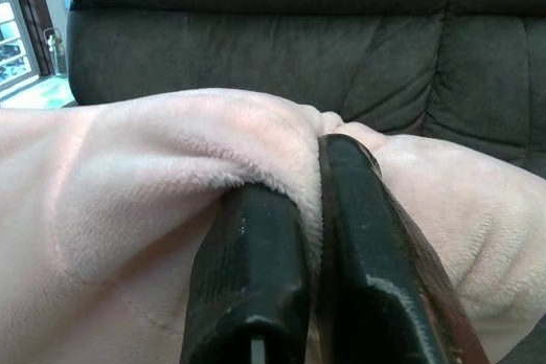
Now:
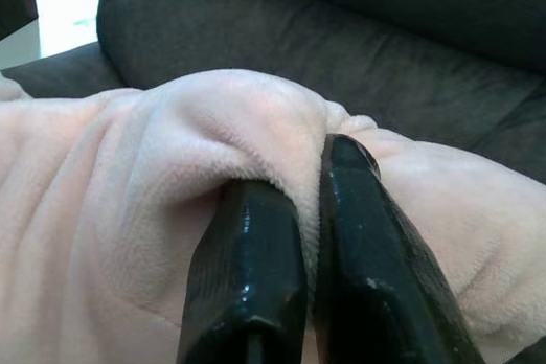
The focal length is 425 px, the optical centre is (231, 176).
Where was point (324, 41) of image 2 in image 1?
[238, 38]
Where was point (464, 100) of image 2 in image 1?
[339, 44]
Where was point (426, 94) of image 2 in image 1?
[314, 49]
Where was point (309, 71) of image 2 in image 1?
[234, 61]
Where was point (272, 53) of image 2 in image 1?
[206, 58]
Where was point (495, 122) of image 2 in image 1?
[362, 51]
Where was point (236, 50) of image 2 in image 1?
[180, 64]
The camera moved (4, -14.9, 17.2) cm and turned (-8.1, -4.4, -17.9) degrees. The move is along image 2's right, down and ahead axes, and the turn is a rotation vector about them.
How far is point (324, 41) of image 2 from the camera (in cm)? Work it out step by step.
Match in image 1: (238, 38)
Lens distortion: small
With the camera's turn undone = (238, 38) rotated by (8.1, 4.4, 17.9) degrees = (326, -18)
Shift in y = -18 - 41 = -59 px
Pixels from centre = -18 - 176 = -194 px
Depth = (focal length * move down - pixels from centre * move ahead) / shift = (425 * (-14.9) - (-194) * 17.2) / (-59) = (-6332.5 - (-3336.8)) / (-59) = -2995.7 / (-59) = 50.8 cm
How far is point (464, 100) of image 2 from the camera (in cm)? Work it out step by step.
Match in image 1: (339, 44)
Lens distortion: small
With the camera's turn undone = (339, 44) rotated by (8.1, 4.4, 17.9) degrees = (429, 20)
Shift in y = 20 - 100 = -80 px
Pixels from centre = 20 - 176 = -156 px
Depth = (focal length * move down - pixels from centre * move ahead) / shift = (425 * (-14.9) - (-156) * 17.2) / (-80) = (-6332.5 - (-2683.2)) / (-80) = -3649.3 / (-80) = 45.6 cm
